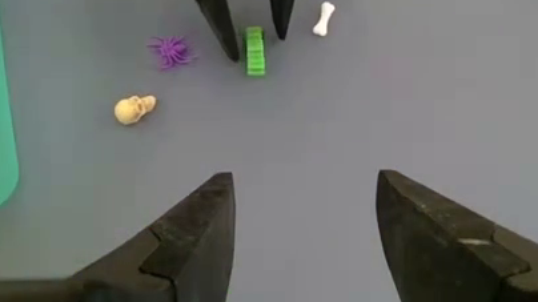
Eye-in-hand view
<question>Would cropping away the right half of this picture keep the white skull in view?</question>
<answer>yes</answer>
<question>To spot the white skull near the end of an edge-to-edge sweep of the photo, should the sweep begin at the left or right edge?</question>
<answer>right</answer>
<question>Moving sideways, through which edge could the purple spider leave the frame after the shorter trip: left or right?</question>
<answer>left</answer>
<question>Is it true that the purple spider is anywhere but the right half of the image?</question>
<answer>yes</answer>
